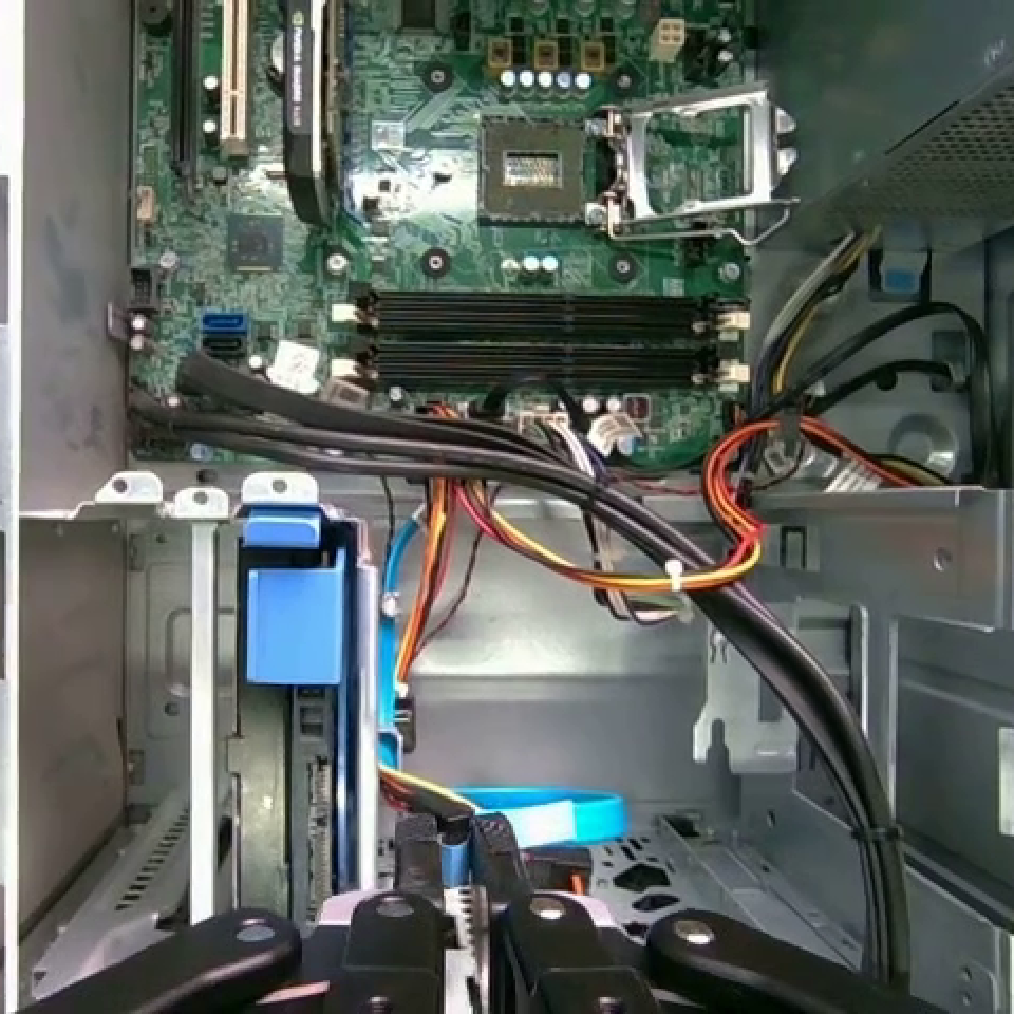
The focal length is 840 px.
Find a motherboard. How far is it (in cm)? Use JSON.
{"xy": [372, 222], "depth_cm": 33.0}
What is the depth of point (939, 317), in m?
0.344
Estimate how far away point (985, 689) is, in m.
0.200
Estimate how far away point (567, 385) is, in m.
0.326
